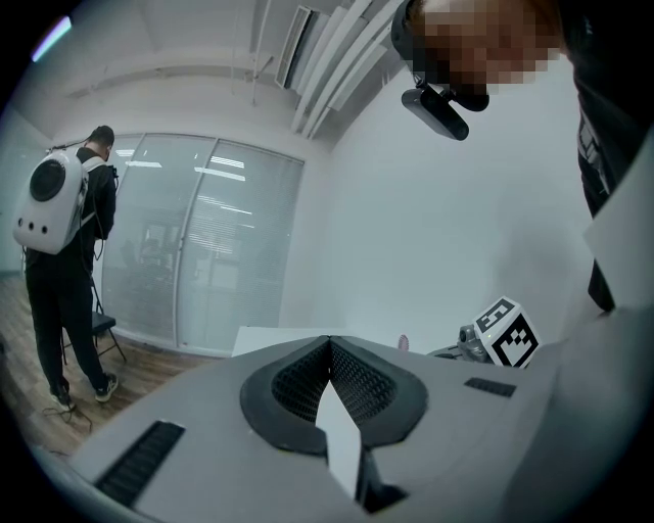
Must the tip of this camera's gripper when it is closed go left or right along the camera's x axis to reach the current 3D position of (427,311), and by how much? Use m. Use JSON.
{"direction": "right", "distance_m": 0.349}

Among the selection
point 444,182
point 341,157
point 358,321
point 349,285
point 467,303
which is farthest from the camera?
point 341,157

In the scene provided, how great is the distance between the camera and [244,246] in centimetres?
144.3

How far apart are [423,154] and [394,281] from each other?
0.603 metres

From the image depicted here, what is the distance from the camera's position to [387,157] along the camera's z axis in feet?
2.562

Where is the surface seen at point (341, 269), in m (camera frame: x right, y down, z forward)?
(0.098, 0.054, 1.100)

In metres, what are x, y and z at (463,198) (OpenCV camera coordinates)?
(0.458, -0.214, 0.403)

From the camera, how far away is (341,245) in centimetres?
115.4

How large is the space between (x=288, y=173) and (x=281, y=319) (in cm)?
164.7

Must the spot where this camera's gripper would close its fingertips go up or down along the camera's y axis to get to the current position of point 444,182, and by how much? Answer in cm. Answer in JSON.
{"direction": "up", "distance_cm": 35.8}

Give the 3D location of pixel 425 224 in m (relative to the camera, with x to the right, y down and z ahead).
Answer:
(0.385, -0.149, 0.543)

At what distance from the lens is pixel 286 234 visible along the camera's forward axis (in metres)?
1.612

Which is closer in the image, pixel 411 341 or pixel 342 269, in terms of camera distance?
pixel 411 341

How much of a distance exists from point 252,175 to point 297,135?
809mm

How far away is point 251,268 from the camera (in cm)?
147.3

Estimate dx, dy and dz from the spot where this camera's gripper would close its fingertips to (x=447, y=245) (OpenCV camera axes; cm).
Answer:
(40.2, -10.9, 34.5)

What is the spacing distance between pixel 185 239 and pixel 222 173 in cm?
78.3

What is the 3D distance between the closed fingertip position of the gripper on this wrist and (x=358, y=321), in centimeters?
79.5

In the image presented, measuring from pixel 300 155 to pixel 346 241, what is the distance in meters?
1.344

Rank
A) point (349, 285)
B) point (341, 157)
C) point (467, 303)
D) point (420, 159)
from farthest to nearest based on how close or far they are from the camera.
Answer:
1. point (341, 157)
2. point (349, 285)
3. point (420, 159)
4. point (467, 303)

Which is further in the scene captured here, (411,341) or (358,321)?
(358,321)

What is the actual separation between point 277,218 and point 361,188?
953 millimetres

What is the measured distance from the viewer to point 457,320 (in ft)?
1.255

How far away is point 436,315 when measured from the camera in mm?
450

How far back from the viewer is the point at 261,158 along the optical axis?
1.469 m

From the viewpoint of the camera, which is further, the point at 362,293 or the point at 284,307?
the point at 284,307

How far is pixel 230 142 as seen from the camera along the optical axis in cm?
131.4
